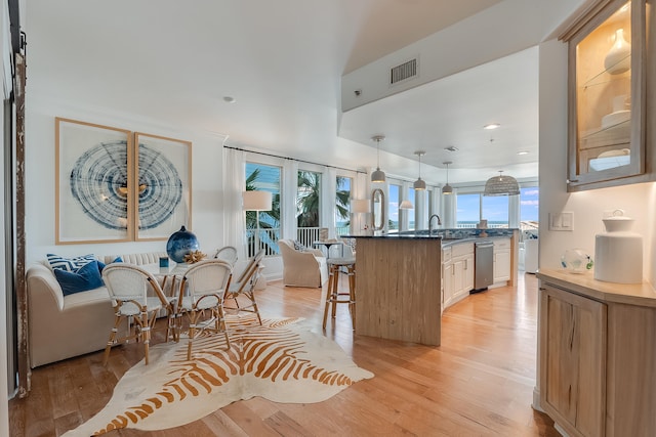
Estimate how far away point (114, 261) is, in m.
3.633
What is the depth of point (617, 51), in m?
1.565
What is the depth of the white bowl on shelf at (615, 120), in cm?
158.3
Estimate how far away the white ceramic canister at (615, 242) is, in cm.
159.1
